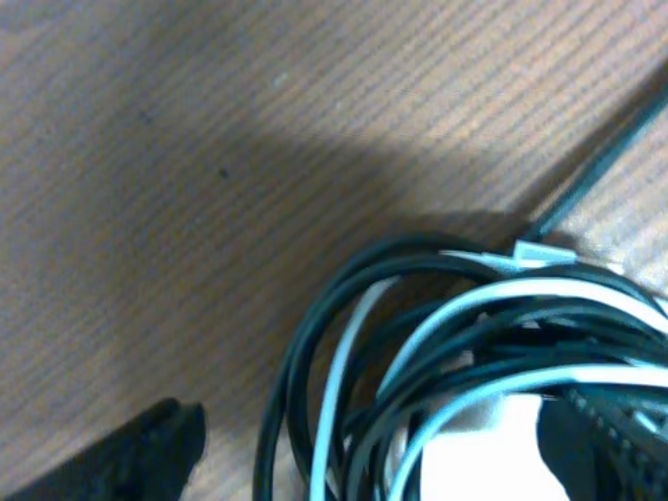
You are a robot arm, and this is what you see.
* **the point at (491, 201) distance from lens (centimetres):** 12.0
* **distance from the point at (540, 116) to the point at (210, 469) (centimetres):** 13.5
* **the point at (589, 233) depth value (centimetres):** 11.7
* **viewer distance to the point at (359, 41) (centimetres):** 12.3
